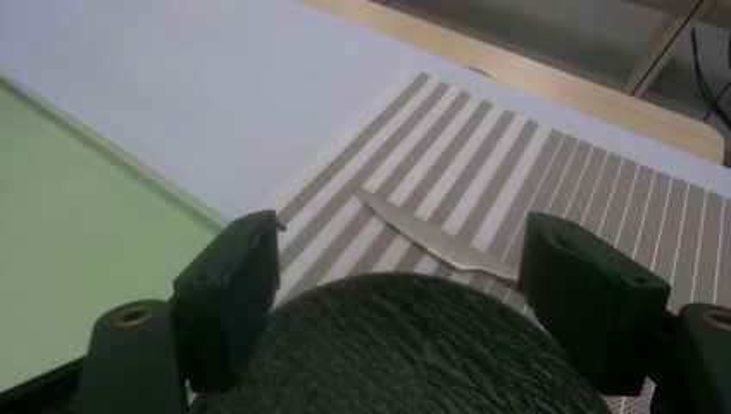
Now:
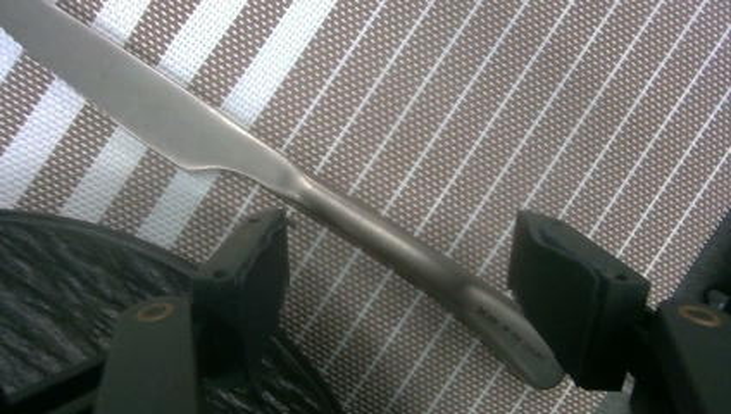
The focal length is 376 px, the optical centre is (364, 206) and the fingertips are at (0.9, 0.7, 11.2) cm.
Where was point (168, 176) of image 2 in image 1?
[449, 274]
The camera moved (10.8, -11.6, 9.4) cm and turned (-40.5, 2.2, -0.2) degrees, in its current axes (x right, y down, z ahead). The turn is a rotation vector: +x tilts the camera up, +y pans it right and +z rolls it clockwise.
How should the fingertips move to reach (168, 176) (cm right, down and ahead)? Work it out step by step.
Match in image 1: (449, 274)
Lens distortion: small
Without the rotation = (449, 274) rotated by (40.5, -2.2, 0.2) degrees = (444, -12)
Disparity in x = 444 - 168 = 276 px
Pixels from centre = 444 - 364 = 80 px
Depth = (focal length * move right - pixels from centre * move ahead) / disparity = (376 * 10.8 - 80 * 9.4) / 276 = (4060.8 - 752) / 276 = 3308.8 / 276 = 12.0 cm
Right of the camera = (x - centre x) * depth / focal length = (168 - 364) * 12.0 / 376 = -6.3 cm
Down from the camera = (y - centre y) * depth / focal length = (176 - 206) * 12.0 / 376 = -1.0 cm
Offset = (right, down, depth) - fingertips = (-6.3, -1.0, 12.0) - (0.9, 0.7, 11.2) = (-7.2, -1.7, 0.8) cm
Between the fingers? no
